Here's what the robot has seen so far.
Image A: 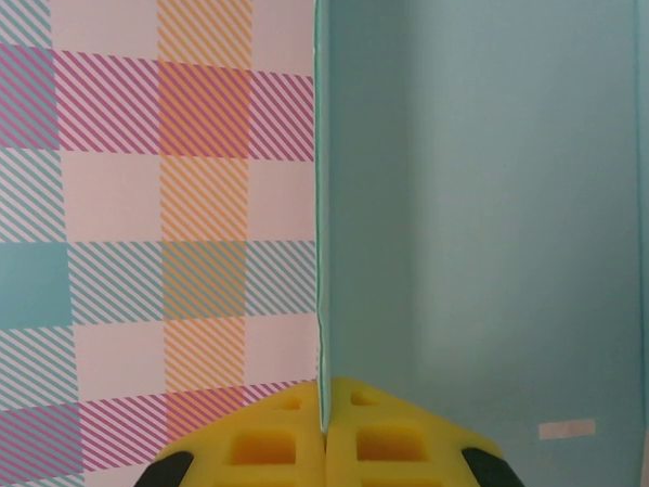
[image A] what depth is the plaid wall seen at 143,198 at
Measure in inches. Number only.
16.5

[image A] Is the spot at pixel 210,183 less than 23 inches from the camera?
yes

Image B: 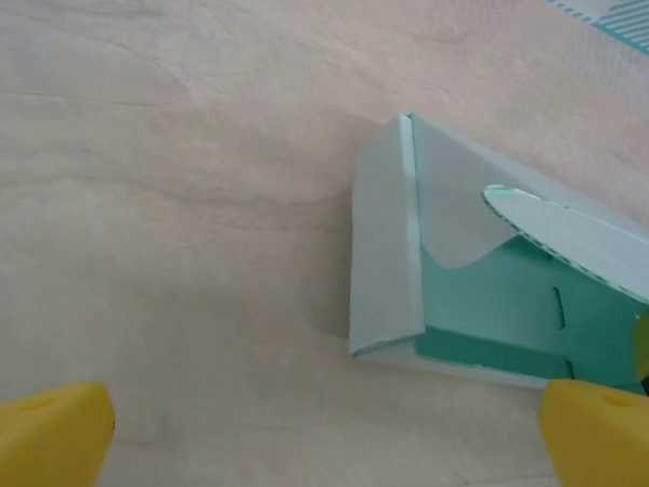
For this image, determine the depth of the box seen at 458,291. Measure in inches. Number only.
9.0

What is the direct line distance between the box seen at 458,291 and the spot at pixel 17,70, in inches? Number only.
9.6

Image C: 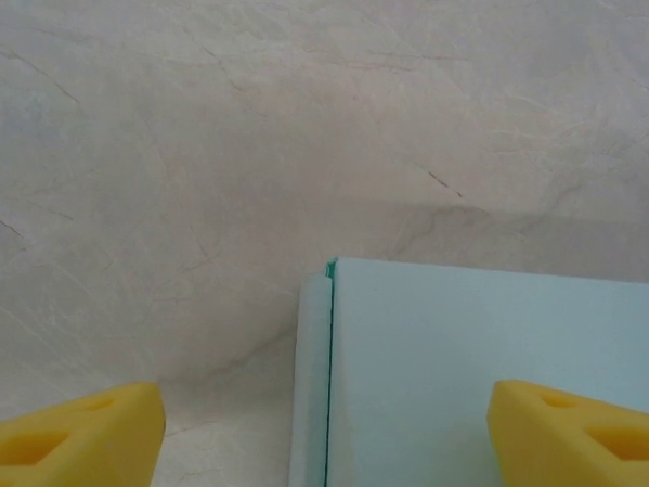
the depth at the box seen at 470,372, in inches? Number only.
4.3

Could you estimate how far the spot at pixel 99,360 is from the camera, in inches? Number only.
5.7

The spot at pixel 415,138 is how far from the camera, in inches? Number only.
7.2

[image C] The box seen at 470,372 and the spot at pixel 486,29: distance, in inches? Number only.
6.5

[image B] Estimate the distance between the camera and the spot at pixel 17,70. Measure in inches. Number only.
7.8

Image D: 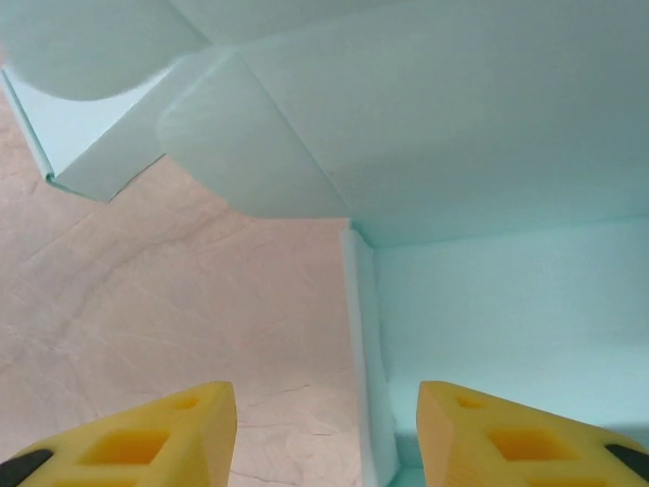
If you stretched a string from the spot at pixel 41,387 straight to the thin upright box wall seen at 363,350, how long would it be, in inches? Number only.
7.9

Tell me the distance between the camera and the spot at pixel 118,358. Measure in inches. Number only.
9.5

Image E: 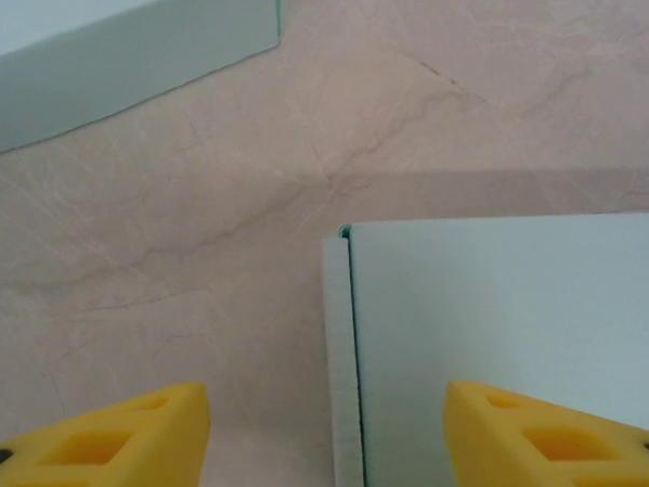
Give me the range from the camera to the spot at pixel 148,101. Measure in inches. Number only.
6.6

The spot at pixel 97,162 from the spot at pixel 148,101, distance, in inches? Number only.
1.2

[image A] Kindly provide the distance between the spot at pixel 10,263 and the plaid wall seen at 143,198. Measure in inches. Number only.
5.3

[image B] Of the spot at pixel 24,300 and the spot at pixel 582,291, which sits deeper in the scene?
spot at pixel 582,291

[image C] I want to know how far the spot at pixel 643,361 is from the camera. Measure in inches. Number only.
4.7

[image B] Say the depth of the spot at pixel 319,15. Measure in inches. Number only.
11.6

